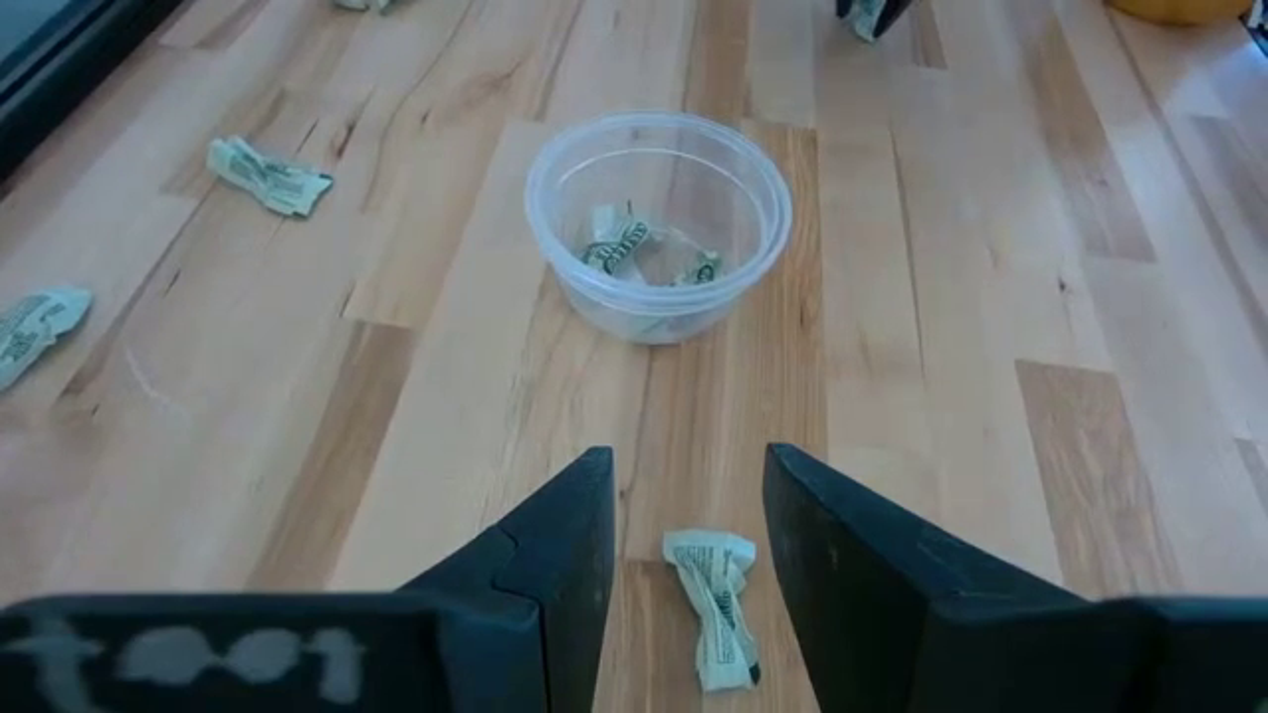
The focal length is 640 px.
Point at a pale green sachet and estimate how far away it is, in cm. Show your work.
Location: (284, 185)
Edge pixels: (208, 153), (316, 199)
Size in the image = √((316 - 208)² + (199 - 153)²) = 117 px
Actual size ≈ 6.1 cm
Distance from the camera = focal length × actual size / size in the image = 640 × 6.1 / 117 = 33.4 cm
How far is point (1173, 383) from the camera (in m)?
0.289
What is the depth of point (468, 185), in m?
0.329
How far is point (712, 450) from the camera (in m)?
0.257
